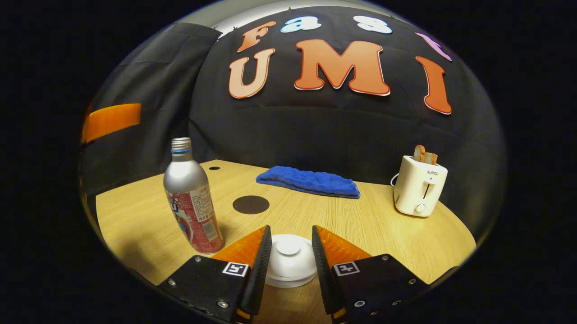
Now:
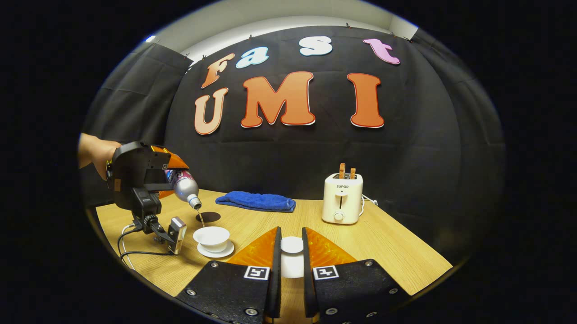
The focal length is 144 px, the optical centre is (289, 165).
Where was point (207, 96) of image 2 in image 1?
[246, 58]
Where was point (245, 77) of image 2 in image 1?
[297, 39]
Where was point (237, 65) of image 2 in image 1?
[282, 30]
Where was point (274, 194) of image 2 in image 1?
[330, 173]
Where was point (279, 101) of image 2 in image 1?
[346, 66]
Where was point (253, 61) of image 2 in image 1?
[302, 27]
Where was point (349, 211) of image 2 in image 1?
[430, 202]
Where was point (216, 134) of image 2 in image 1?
[259, 97]
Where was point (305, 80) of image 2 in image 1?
[374, 51]
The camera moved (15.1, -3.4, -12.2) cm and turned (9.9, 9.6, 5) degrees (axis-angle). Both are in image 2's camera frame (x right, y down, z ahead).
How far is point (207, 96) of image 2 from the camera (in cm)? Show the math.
In image 1: (246, 58)
Lens distortion: too large to triangulate
Depth ≈ 73.2 cm
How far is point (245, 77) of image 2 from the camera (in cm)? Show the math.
In image 1: (297, 39)
Lens distortion: too large to triangulate
Depth ≈ 65.1 cm
